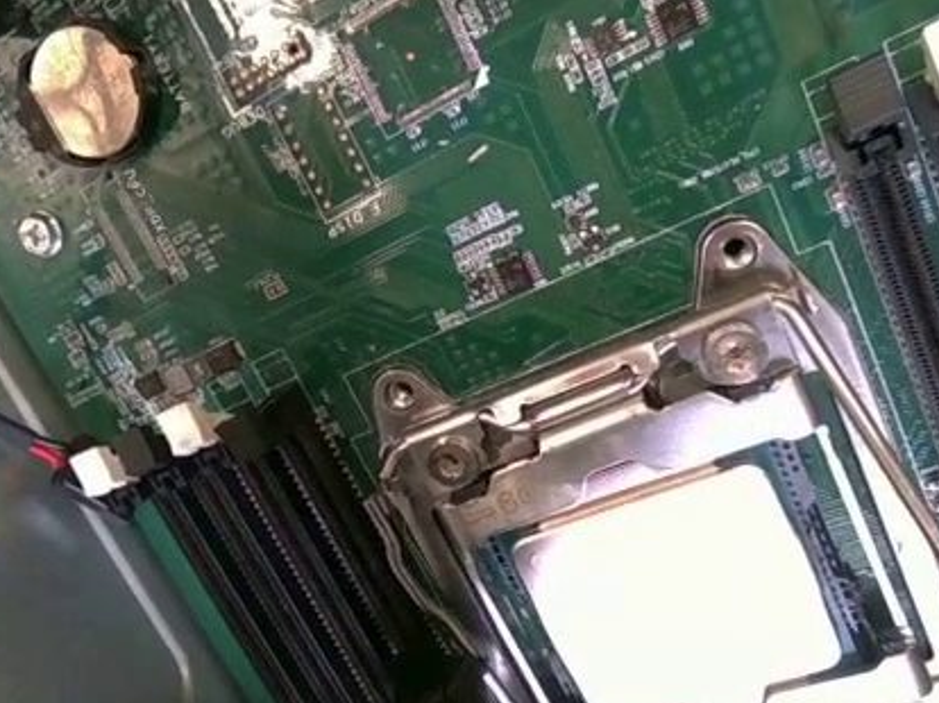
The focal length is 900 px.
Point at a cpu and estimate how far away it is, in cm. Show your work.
Position in the image: (690, 590)
Endpoints: (559, 655), (808, 559)
Size in pixels = √((808 - 559)² + (655 - 559)²) = 267 px
Actual size ≈ 4.3 cm
Depth = focal length · actual size / size in pixels = 900 · 4.3 / 267 = 14.5 cm
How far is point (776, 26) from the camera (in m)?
0.117
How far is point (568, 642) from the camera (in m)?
0.152
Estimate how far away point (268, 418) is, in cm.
14.6
